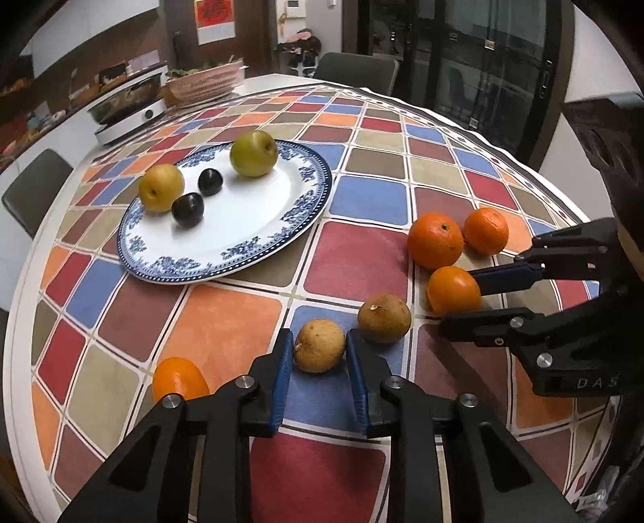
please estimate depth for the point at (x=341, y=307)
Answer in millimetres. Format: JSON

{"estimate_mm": 149}

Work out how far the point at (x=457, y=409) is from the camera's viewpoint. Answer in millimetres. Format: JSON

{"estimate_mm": 62}

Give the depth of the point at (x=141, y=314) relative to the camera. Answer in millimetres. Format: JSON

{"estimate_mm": 145}

